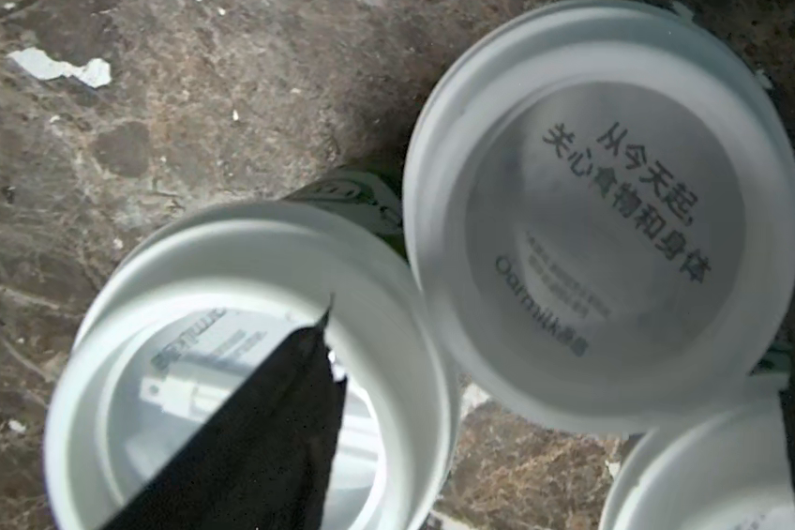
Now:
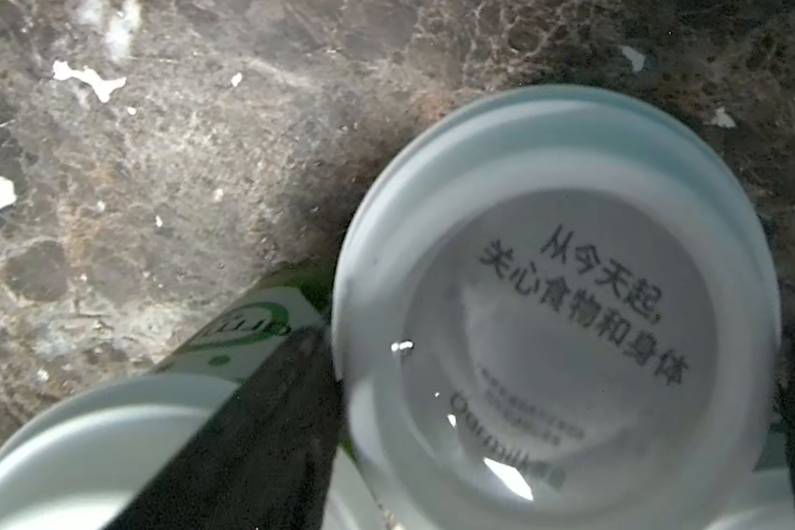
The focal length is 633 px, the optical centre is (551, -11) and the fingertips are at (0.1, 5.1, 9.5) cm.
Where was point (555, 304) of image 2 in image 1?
[602, 191]
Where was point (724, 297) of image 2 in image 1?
[754, 206]
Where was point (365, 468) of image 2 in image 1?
[431, 300]
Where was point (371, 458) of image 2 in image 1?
[436, 292]
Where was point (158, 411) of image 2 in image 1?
[267, 225]
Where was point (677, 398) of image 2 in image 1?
[696, 294]
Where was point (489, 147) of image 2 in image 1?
[561, 37]
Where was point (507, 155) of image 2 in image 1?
[577, 45]
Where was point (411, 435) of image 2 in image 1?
[467, 282]
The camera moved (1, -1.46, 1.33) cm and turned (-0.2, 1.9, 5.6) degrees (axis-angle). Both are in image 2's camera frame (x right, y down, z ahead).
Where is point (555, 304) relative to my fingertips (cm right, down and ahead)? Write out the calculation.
Same point in image 1: (602, 191)
Lens distortion: small
Corrected for the turn = (602, 191) rotated by (0.2, -1.9, -5.6) degrees = (600, 183)
Disparity in y = 183 - 304 = -121 px
Pixels from centre = 183 - (-11) = 194 px
Depth = (focal length * move down - pixels from centre * move ahead) / disparity = (633 * (-1.46) - 194 * 1.33) / (-121) = (-924.18 - 258.02) / (-121) = -1182.2 / (-121) = 9.8 cm
Right of the camera ≈ 0.1 cm
Down from the camera ≈ 4.5 cm
From the fingertips = (right, down, depth) - fingertips = (0.1, 4.5, 9.8) - (0.1, 5.1, 9.5) = (0.0, -0.6, 0.3) cm
Would the fingertips close on that exact spot? yes
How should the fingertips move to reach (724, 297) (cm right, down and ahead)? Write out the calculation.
Same point in image 1: (754, 206)
Lens distortion: small
Corrected for the turn = (754, 206) rotated by (0.2, -1.9, -5.6) degrees = (751, 182)
Disparity in y = 182 - 297 = -115 px
Pixels from centre = 182 - (-11) = 193 px
Depth = (focal length * move down - pixels from centre * move ahead) / disparity = (633 * (-1.46) - 193 * 1.33) / (-115) = (-924.18 - 256.69) / (-115) = -1180.87 / (-115) = 10.3 cm
Right of the camera ≈ 2.8 cm
Down from the camera ≈ 4.7 cm
From the fingertips = (right, down, depth) - fingertips = (2.8, 4.7, 10.3) - (0.1, 5.1, 9.5) = (2.7, -0.4, 0.8) cm
Would the fingertips close on that exact spot? maybe
